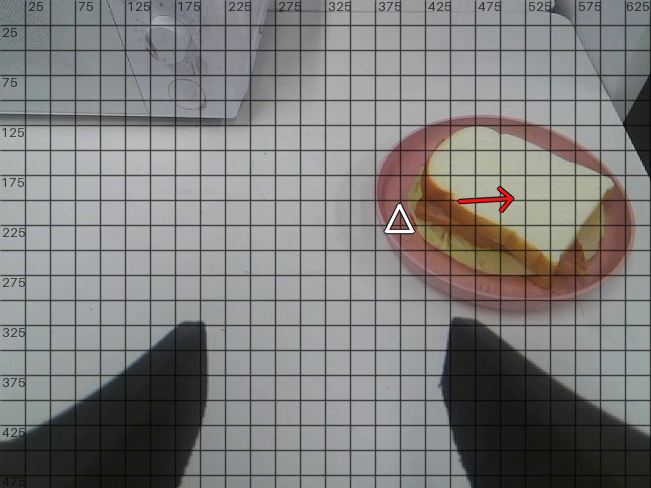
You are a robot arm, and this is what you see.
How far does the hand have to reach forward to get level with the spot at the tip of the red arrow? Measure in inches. 10.5
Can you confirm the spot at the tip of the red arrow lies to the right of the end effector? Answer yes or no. yes
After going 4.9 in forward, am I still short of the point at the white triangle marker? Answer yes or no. yes
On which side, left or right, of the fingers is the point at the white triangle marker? right
